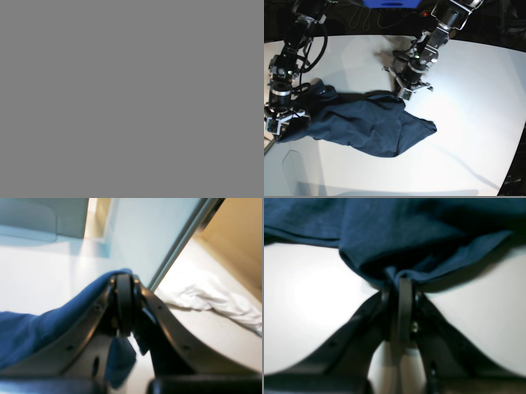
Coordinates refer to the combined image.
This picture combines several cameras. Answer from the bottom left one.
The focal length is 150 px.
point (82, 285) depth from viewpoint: 0.461 metres.
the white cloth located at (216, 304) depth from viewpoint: 0.613 metres.
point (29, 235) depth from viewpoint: 0.525 metres.
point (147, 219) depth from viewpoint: 0.336 metres.
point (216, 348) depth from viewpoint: 0.485 metres.
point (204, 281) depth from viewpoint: 0.687 metres.
